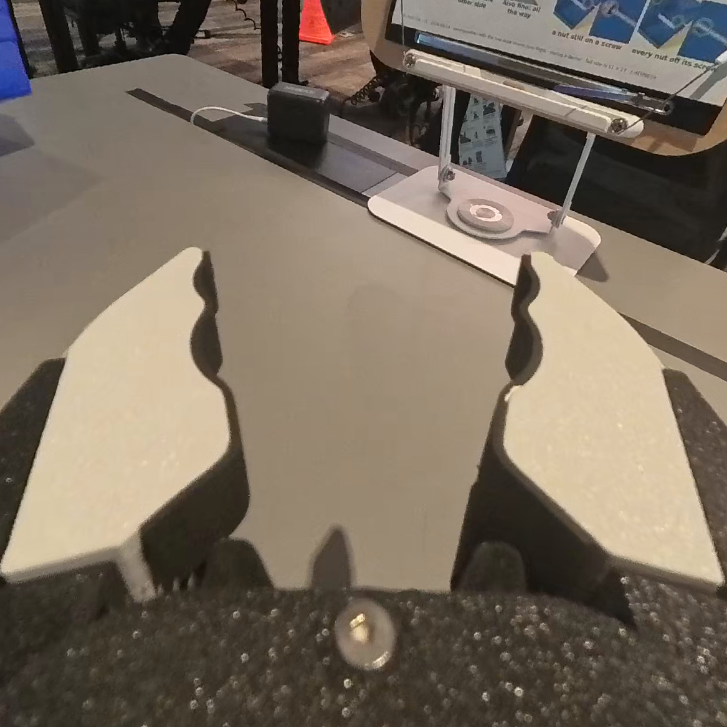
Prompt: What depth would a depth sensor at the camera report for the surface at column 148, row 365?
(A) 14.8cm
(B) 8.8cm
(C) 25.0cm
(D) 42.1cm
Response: (B)

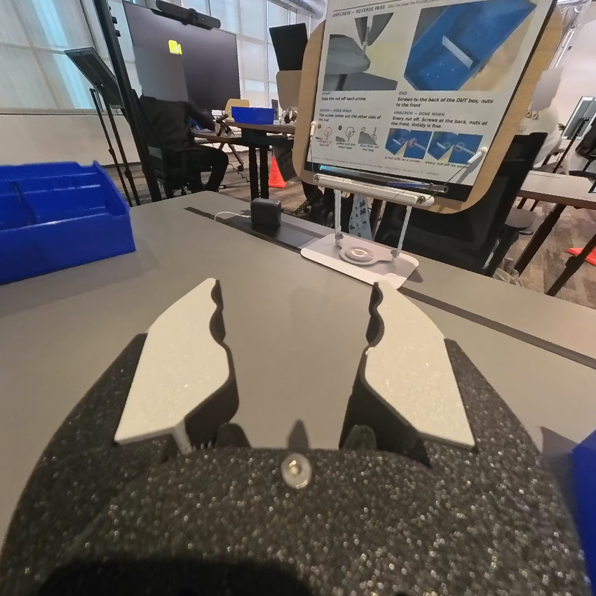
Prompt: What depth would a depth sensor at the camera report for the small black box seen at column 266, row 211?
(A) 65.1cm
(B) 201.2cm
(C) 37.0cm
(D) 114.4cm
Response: (A)

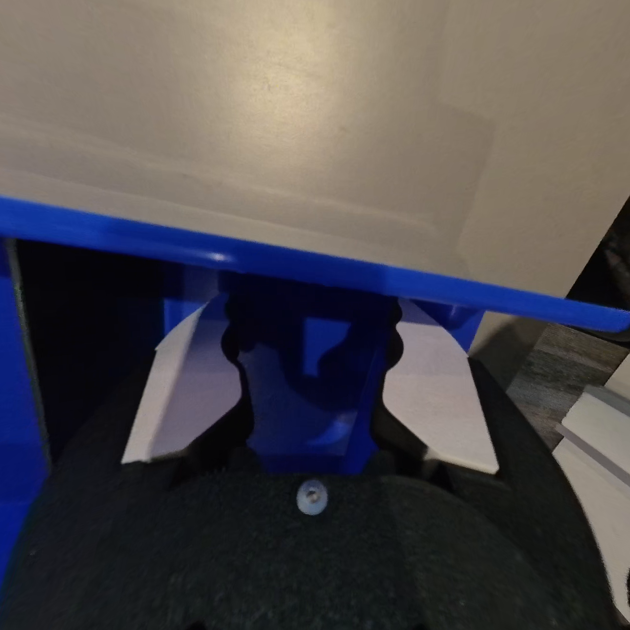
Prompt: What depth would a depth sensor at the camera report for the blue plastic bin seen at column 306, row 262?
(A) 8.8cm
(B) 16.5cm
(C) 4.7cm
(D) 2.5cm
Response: (C)

